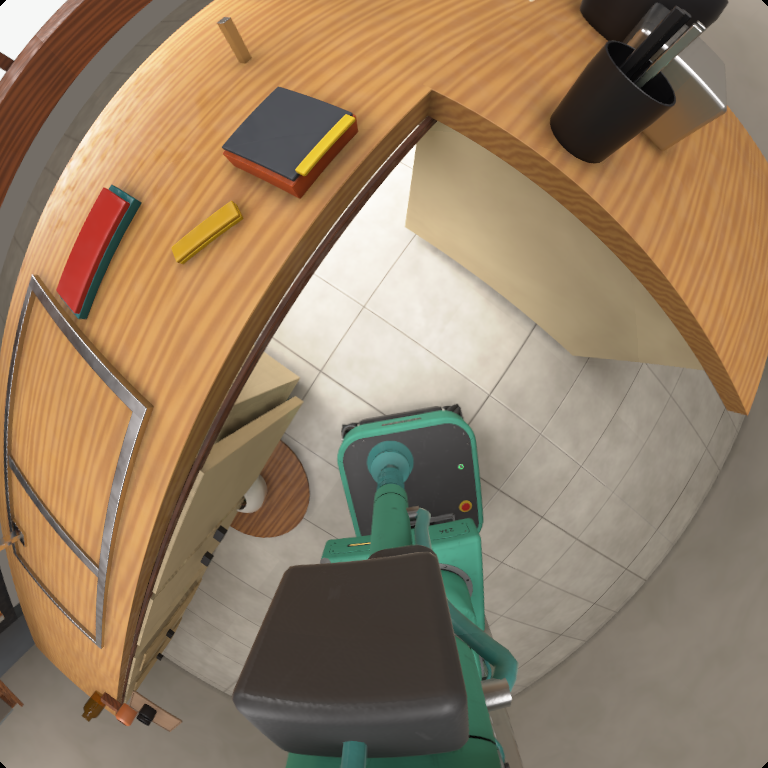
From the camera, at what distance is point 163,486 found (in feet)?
1.372

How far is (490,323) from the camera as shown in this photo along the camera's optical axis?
4.237ft

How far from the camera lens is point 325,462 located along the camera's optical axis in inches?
54.20

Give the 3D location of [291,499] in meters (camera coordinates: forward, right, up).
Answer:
(1.370, -0.420, -0.524)

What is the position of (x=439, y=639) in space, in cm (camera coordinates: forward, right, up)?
(3.4, 0.8, -3.5)

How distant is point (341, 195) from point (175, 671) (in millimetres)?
3479

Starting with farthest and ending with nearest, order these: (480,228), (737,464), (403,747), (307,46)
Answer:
(737,464) → (480,228) → (307,46) → (403,747)

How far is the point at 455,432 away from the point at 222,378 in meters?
0.835

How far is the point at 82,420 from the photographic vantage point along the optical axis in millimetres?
409

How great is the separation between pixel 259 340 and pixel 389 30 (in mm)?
591

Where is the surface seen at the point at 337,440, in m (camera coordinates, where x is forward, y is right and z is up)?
(1.363, -0.199, -0.241)

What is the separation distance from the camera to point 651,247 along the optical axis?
1.177 feet

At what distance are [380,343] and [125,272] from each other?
1.012 m

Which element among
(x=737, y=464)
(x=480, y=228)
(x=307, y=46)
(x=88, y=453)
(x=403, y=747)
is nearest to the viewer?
(x=403, y=747)

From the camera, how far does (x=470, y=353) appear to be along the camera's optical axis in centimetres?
130.9

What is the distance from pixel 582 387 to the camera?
4.325 feet

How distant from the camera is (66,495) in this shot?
0.433 m

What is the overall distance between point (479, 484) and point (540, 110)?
111.3 centimetres

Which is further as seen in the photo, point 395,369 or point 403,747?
point 395,369

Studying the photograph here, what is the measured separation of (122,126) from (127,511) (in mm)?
740

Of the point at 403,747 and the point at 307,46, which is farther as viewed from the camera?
the point at 307,46

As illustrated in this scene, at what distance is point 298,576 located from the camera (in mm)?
53
